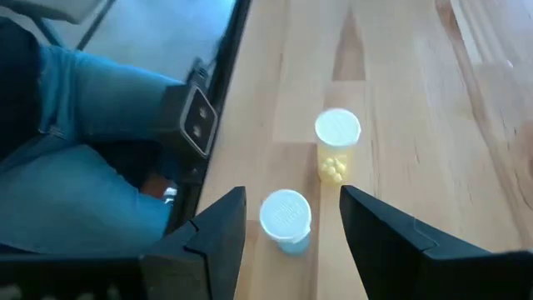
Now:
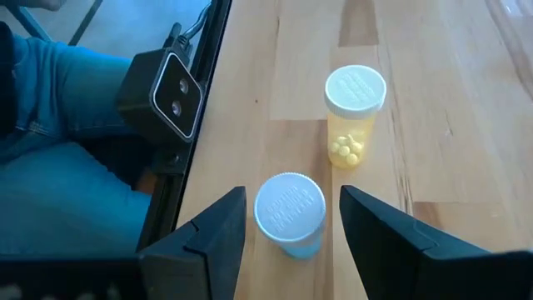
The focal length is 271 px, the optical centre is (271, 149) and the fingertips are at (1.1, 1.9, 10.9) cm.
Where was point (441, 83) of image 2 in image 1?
[413, 117]
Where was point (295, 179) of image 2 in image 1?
[290, 194]
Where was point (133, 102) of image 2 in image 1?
[165, 125]
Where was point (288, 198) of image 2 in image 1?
[285, 208]
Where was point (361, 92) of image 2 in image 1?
[342, 131]
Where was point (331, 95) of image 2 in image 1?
[318, 131]
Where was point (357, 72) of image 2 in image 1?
[339, 116]
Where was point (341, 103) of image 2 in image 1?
[326, 139]
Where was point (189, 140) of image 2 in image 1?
[206, 156]
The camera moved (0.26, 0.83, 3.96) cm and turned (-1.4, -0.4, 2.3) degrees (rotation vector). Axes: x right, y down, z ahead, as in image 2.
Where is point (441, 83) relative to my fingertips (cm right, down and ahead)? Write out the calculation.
In image 1: (413, 117)
Lens distortion: small
Without the rotation = (413, 117) rotated by (1.4, 0.4, -2.3) degrees = (414, 104)
Parallax in x = 414 - 441 = -27 px
Pixels from centre = 414 - 271 = 143 px
Depth = (focal length * move right - pixels from centre * move ahead) / parallax = (271 * 0.26 - 143 * 3.96) / (-27) = (70.46 - 566.28) / (-27) = -495.82 / (-27) = 18.4 cm
Right of the camera: about 11.7 cm
Down from the camera: about -4.6 cm
From the fingertips = (right, down, depth) - fingertips = (11.7, -4.6, 18.4) - (1.1, 1.9, 10.9) = (10.6, -6.5, 7.5) cm
If I closed now, would that point be between the fingertips? no
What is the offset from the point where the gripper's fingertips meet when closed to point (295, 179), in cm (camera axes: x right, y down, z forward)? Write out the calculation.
In image 1: (290, 194)
Lens distortion: small
Without the rotation = (290, 194) rotated by (1.4, 0.4, -2.3) degrees = (293, 186)
Parallax in y = 186 - 179 = 7 px, too small to triangulate
Estimated depth: about 10.0 cm
Right of the camera = (x - centre x) * depth / focal length = (295 - 271) * 10.0 / 271 = 0.9 cm
Down from the camera = (y - centre y) * depth / focal length = (179 - 149) * 10.0 / 271 = 1.1 cm
From the fingertips = (right, down, depth) - fingertips = (0.9, 1.1, 10.0) - (1.1, 1.9, 10.9) = (-0.2, -0.8, -0.9) cm
If I closed now, would that point be between the fingertips? maybe
